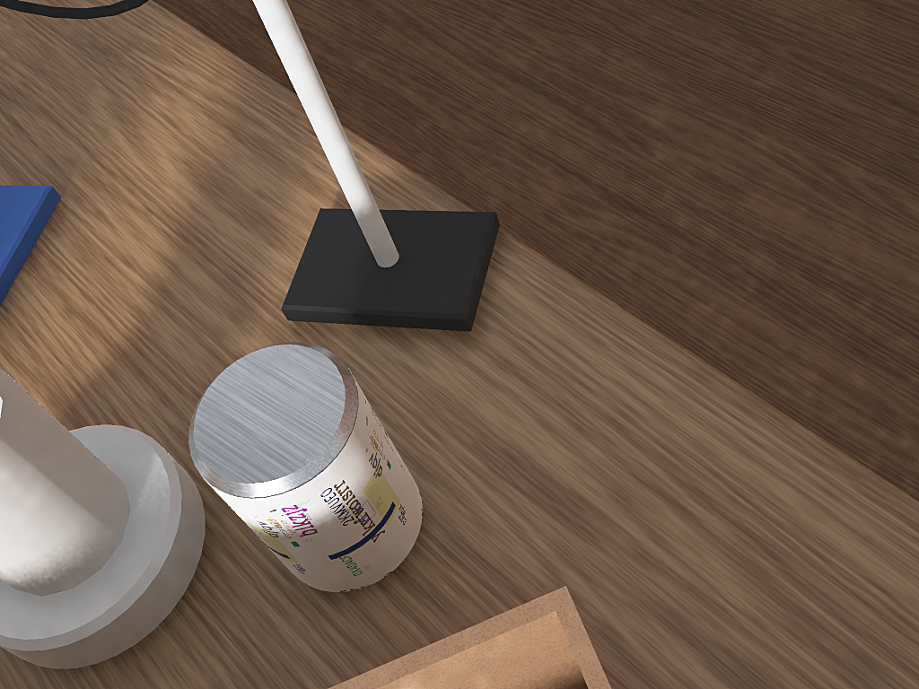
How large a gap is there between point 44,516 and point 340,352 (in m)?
0.184

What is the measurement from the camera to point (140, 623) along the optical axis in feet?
1.610

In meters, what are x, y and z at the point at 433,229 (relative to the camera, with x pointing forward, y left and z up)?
(0.591, 0.015, 0.066)

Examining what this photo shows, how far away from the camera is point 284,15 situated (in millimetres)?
447

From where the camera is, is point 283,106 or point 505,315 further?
point 283,106

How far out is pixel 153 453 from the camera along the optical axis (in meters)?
0.521

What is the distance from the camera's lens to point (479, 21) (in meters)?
1.886

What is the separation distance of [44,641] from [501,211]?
47.70 inches

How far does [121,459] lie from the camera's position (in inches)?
20.63

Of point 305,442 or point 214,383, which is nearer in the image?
point 305,442

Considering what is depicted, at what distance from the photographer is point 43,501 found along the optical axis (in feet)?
1.464

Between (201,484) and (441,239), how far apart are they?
188 mm

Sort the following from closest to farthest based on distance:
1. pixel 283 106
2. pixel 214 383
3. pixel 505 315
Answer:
pixel 214 383, pixel 505 315, pixel 283 106

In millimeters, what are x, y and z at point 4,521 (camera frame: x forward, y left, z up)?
(436, 191, -75)

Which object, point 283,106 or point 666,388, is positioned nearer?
point 666,388

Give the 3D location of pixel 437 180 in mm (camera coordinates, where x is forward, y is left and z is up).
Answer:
(1680, 36, 266)

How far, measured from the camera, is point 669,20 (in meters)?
1.767

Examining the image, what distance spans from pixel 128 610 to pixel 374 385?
16.7cm

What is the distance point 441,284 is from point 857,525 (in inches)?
9.56

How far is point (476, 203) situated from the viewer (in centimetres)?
163.2

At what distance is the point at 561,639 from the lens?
0.358 m

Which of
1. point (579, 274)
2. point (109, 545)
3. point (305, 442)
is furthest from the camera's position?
point (579, 274)

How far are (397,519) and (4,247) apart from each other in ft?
1.189
